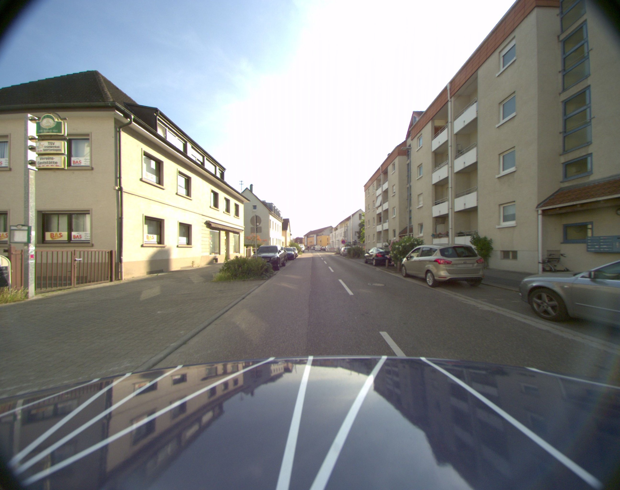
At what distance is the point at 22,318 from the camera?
501cm

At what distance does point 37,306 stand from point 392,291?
10.8m

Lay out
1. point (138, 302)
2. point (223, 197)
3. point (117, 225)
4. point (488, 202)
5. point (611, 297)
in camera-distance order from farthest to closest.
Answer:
point (223, 197), point (488, 202), point (117, 225), point (138, 302), point (611, 297)

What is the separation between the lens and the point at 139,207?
10.3 meters

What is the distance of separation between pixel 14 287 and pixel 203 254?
10.2m

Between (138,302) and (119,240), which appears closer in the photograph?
(138,302)

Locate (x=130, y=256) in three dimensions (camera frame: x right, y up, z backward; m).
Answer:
(-8.15, -0.39, -9.85)

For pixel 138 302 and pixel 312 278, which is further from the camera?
pixel 312 278

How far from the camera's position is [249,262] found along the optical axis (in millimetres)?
11129

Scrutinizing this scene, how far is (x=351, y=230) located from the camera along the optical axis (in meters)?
69.7

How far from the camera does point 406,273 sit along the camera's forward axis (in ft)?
32.8

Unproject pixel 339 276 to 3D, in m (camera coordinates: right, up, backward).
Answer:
(1.51, -1.60, -11.82)

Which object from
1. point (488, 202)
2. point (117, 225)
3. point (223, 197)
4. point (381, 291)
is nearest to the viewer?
point (381, 291)

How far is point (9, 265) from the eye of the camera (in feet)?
19.7

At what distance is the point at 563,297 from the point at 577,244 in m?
9.52

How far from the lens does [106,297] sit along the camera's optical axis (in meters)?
6.95

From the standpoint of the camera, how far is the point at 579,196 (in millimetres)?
8765

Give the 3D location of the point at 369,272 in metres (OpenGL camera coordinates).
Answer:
(3.78, -1.60, -14.08)

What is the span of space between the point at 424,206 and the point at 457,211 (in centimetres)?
475

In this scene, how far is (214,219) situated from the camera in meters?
17.9

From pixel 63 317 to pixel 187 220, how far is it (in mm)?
9855

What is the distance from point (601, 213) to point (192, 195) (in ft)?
65.4
